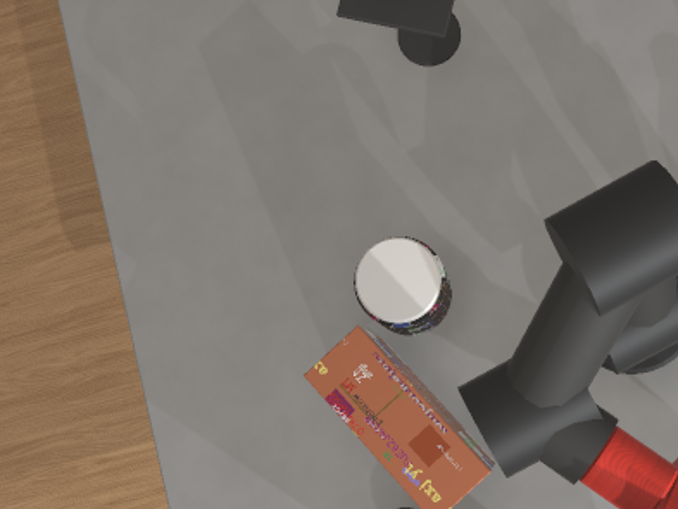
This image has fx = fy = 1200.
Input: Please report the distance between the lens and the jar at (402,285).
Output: about 110.5 cm
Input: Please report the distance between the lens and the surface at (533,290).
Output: about 122.4 cm
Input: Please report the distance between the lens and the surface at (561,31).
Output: about 125.5 cm
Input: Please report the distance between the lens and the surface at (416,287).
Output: about 110.3 cm
